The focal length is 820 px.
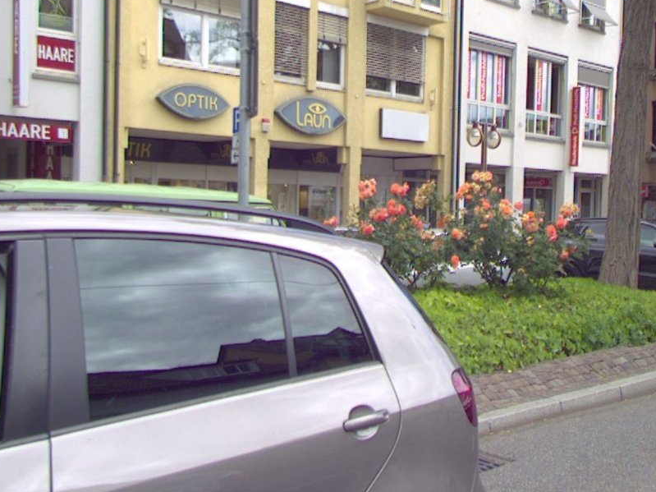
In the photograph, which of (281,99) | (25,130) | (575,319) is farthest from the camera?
(281,99)

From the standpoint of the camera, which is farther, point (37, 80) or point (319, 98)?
point (319, 98)

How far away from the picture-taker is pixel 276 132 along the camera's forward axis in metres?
21.0

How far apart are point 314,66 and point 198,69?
3.51m

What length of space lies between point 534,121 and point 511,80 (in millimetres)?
1843

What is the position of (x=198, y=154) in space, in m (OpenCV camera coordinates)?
(-3.53, -2.42, 22.25)

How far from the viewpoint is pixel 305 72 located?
70.8 ft

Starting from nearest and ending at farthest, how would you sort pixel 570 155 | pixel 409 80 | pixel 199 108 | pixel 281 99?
1. pixel 199 108
2. pixel 281 99
3. pixel 409 80
4. pixel 570 155

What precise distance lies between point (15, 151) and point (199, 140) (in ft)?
15.4

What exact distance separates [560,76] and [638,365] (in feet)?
76.5

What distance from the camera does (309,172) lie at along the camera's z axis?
2494 centimetres

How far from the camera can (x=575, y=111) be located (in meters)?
29.4

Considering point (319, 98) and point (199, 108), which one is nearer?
point (199, 108)

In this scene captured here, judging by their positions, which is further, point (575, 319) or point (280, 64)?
point (280, 64)

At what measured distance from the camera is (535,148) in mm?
28341

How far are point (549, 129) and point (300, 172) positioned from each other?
9.98 meters

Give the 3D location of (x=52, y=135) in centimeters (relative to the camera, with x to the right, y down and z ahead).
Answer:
(-581, -226, 1730)

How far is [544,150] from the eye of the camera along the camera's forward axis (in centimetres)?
2870

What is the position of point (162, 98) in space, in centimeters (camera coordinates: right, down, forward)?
(-377, -326, 1875)

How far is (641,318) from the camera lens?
911 centimetres

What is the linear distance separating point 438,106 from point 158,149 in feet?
28.8

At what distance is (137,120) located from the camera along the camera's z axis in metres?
18.5

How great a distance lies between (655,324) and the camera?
9.25 m
